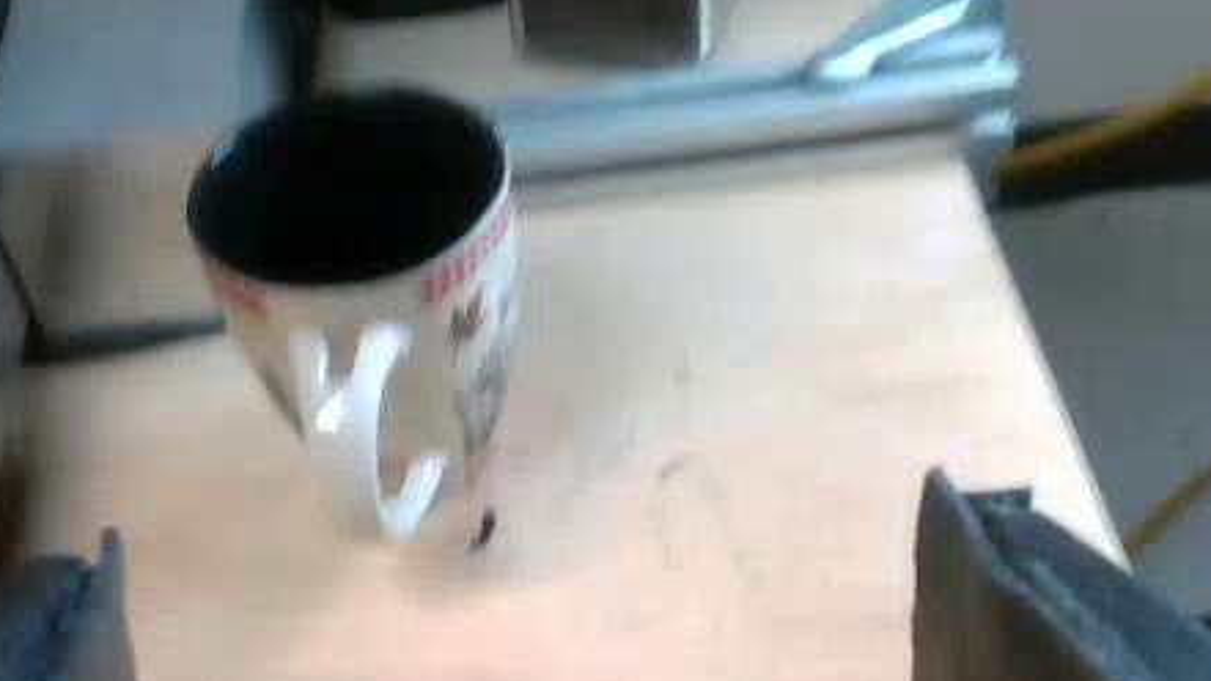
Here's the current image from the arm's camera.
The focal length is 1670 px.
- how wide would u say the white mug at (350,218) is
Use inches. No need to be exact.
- I'd put it at 3 in.
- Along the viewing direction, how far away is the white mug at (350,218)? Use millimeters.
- Roughly 461 mm from the viewpoint.
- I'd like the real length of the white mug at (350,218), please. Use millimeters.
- 107 mm, roughly.
